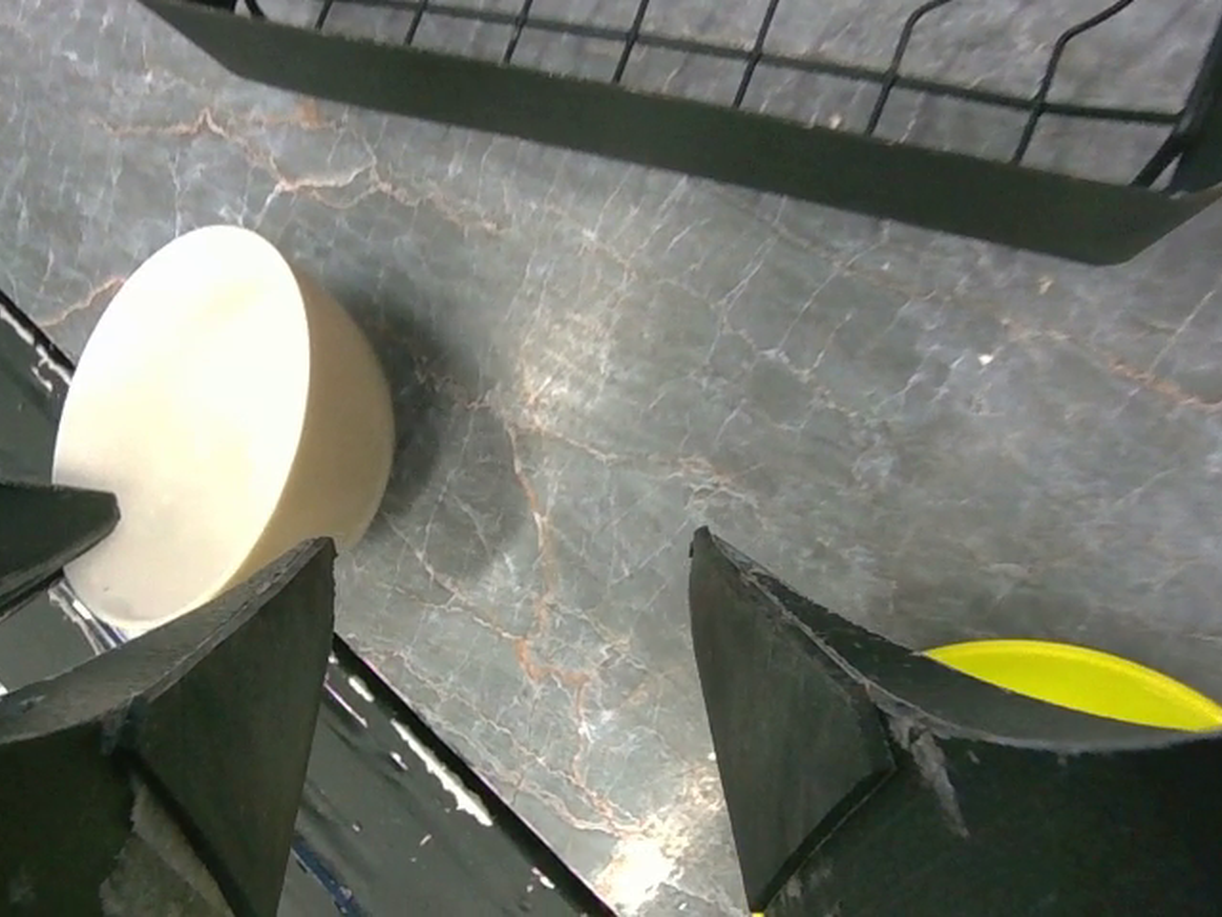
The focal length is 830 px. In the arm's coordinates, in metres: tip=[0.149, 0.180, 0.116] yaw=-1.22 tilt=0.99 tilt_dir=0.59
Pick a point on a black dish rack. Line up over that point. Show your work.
Black dish rack: pixel (751, 86)
Going straight down, the gripper lands at: (635, 537)
Gap right in the image ~ 0.036 m
Gap up in the image ~ 0.135 m
Image right, in the arm's axes = (cos(yaw), sin(yaw)) = (cos(-1.22), sin(-1.22)) = (0.344, -0.939)
Image up, in the arm's axes = (-sin(yaw), cos(yaw)) = (0.939, 0.344)
Move = gap right * image right + gap up * image up = 0.036 * (0.344, -0.939) + 0.135 * (0.939, 0.344) = (0.139, 0.013) m
New position = tip + move = (0.149, 0.180) + (0.139, 0.013) = (0.288, 0.193) m
Length of the move = sqrt(0.139**2 + 0.013**2) = 0.140 m
Lined up already (within 0.02 m)? 0.140 >= 0.02, so no
